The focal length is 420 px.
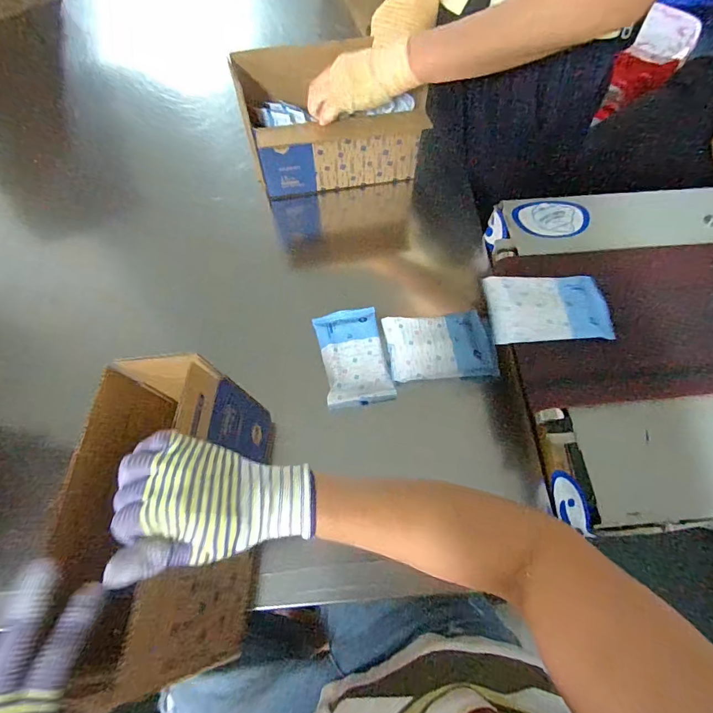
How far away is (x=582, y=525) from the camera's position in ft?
1.45

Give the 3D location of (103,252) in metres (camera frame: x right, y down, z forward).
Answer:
(-0.834, -0.342, 1.398)

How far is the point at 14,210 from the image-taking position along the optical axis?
1.20 metres

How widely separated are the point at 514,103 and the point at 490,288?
1.232 ft

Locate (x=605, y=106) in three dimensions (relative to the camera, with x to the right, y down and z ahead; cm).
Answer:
(72.6, -72.9, 123.6)

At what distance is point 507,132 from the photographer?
2.294 ft

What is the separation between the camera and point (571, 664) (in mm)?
250

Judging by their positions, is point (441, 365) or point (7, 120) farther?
point (7, 120)

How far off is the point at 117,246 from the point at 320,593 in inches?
52.85

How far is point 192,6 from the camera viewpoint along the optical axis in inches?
72.55

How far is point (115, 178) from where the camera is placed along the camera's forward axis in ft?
4.17

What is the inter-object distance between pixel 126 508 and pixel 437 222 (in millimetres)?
707

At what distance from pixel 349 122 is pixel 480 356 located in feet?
1.23

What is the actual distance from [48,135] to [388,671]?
4.751ft

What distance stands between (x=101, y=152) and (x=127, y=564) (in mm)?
1286

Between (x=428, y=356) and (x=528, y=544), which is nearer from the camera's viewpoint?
(x=528, y=544)

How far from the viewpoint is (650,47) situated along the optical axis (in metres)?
1.24

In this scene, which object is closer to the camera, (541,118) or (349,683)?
(349,683)

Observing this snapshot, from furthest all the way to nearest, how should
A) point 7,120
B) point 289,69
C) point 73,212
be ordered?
point 73,212 > point 7,120 > point 289,69

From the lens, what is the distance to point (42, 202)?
121.9 centimetres

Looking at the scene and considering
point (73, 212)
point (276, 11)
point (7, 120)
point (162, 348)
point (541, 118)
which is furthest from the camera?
point (276, 11)

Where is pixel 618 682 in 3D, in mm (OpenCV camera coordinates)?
(141, 176, 228)

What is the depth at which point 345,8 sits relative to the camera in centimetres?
92.8
